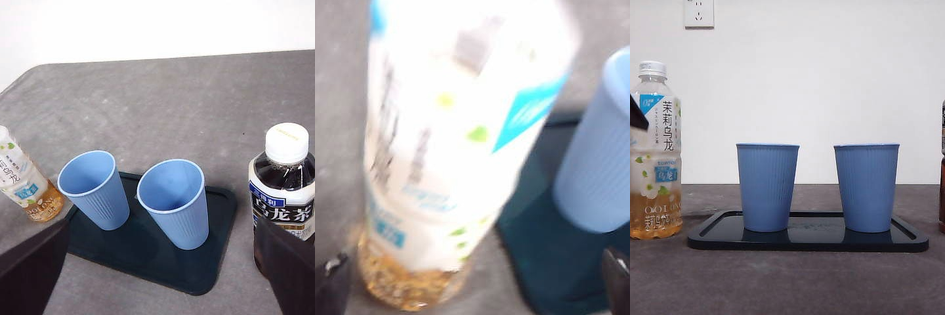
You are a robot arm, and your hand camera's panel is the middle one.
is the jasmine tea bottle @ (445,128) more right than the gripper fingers No.
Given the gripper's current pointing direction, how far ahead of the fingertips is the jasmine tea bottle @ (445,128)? 0.9 cm.
